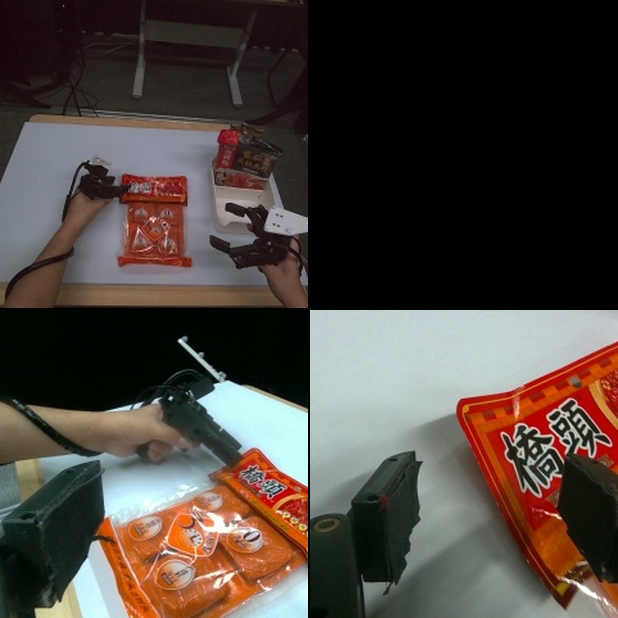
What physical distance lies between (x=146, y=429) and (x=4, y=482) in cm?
142.2

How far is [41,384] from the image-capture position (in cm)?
112.6

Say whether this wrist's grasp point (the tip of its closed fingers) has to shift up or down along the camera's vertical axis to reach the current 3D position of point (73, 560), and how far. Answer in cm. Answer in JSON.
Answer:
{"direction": "down", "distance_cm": 2.0}

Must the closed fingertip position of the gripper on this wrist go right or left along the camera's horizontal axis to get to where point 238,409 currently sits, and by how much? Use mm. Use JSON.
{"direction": "right", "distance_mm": 158}

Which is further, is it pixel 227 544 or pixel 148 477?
pixel 148 477

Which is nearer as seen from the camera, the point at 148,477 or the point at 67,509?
the point at 67,509

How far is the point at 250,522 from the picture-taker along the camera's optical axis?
291 mm

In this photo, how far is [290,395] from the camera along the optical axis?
153.1 cm

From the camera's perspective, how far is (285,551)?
0.847 ft

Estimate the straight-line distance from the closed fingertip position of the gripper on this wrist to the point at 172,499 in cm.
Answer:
26.3

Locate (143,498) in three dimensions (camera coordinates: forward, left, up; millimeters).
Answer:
(381, 13, -46)

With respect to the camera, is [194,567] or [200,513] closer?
[194,567]

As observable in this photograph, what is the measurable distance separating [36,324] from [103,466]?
81.7 cm

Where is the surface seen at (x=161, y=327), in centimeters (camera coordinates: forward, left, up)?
(121.5, -3.4, 59.5)

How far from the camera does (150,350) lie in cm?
124.3

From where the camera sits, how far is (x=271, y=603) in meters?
0.24

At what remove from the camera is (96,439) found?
398 millimetres

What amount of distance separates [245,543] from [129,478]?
20.6 cm

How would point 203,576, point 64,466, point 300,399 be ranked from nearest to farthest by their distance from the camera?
1. point 203,576
2. point 64,466
3. point 300,399

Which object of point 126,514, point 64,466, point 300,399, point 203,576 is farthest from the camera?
point 300,399

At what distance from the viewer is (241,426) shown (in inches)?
20.43

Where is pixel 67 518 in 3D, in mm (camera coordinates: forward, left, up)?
(74, 21, -14)

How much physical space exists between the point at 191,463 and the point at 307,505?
0.18m

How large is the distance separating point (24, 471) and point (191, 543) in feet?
1.13

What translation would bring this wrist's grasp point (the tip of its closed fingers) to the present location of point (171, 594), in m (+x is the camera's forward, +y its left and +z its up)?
(0.126, 0.008, -0.104)

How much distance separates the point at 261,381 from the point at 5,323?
4.152ft

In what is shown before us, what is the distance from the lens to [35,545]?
6.5 centimetres
